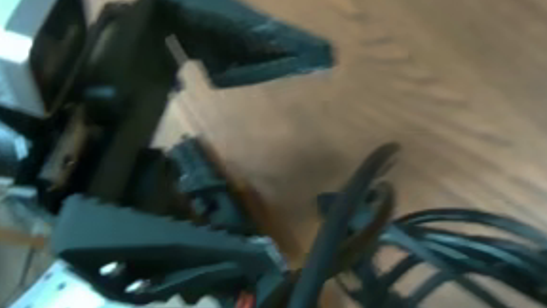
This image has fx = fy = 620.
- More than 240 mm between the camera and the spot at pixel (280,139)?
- yes
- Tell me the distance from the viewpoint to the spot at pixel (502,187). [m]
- Estimated at 0.453 m.
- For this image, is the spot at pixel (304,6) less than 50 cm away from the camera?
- no
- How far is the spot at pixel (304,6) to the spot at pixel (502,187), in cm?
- 26.5 cm
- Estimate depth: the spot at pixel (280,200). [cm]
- Roughly 56.6 cm from the viewpoint.
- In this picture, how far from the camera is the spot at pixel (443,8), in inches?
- Looks like 20.3 in.
